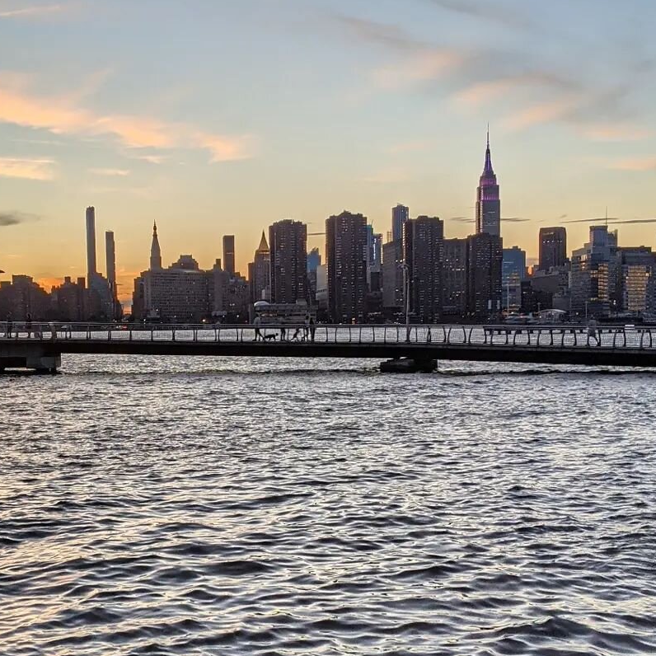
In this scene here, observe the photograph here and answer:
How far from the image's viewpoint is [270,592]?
15365 millimetres

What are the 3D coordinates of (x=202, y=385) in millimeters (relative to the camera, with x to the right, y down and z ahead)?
(-9797, 4509, 77872)

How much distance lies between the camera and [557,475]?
29106 mm

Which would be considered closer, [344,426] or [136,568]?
[136,568]

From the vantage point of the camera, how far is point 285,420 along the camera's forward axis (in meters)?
47.9

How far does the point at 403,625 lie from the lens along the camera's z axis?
1366 cm

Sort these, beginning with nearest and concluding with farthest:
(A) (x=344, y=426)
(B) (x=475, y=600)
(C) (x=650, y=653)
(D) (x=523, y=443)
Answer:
1. (C) (x=650, y=653)
2. (B) (x=475, y=600)
3. (D) (x=523, y=443)
4. (A) (x=344, y=426)

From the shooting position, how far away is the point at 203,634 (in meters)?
13.1

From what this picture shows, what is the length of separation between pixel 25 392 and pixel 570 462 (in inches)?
1911

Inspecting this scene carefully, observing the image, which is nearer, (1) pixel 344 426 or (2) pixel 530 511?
(2) pixel 530 511

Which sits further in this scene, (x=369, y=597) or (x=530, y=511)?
(x=530, y=511)

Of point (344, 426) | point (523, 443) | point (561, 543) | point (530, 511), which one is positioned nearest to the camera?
point (561, 543)

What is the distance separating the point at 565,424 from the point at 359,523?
25379 mm

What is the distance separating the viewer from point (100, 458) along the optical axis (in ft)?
109

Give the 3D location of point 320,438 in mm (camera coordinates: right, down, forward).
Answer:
(-286, 4386, 39809)

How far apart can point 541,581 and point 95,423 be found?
112ft

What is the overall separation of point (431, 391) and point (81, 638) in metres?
56.0

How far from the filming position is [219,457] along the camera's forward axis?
33.6 meters

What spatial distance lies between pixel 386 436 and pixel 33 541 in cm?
2239

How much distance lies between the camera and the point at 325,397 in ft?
209

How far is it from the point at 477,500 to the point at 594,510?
2.78 m

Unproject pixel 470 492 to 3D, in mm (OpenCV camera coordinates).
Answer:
(3628, 4218, 25880)

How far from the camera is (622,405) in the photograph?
54.0m
